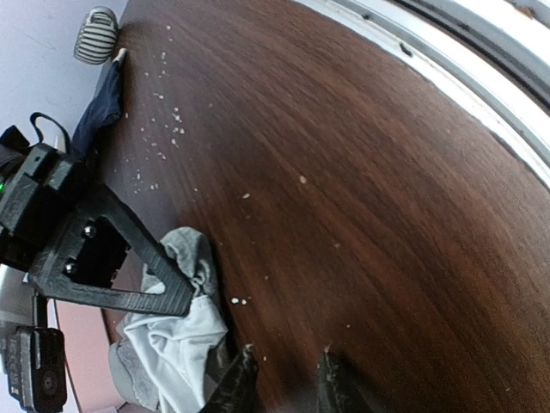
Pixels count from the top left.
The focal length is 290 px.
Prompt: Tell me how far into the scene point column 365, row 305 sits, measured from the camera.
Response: 90 mm

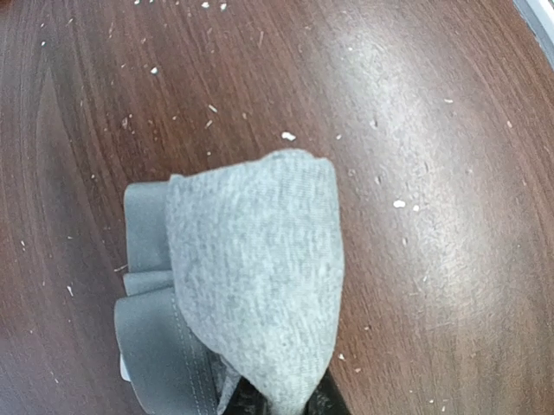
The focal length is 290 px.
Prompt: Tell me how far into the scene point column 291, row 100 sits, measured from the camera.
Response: 110 mm

